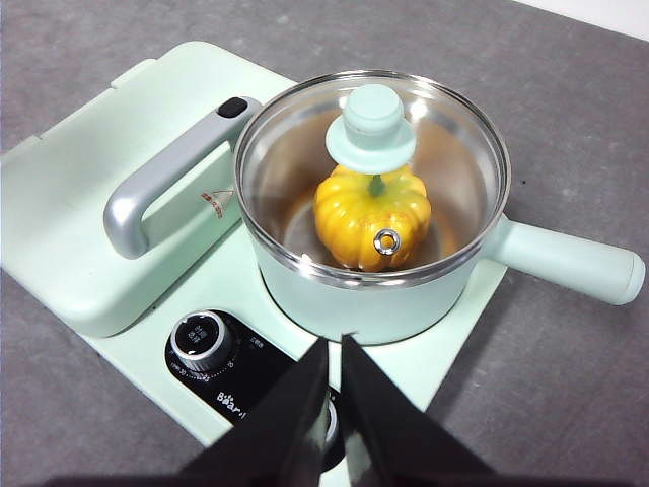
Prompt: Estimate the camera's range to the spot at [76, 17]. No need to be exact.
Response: 0.62 metres

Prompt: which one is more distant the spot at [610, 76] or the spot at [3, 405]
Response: the spot at [610, 76]

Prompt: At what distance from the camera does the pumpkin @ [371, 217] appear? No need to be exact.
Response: 0.29 metres

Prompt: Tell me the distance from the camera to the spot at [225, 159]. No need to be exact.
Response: 0.33 metres

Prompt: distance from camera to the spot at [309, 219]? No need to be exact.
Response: 0.34 metres

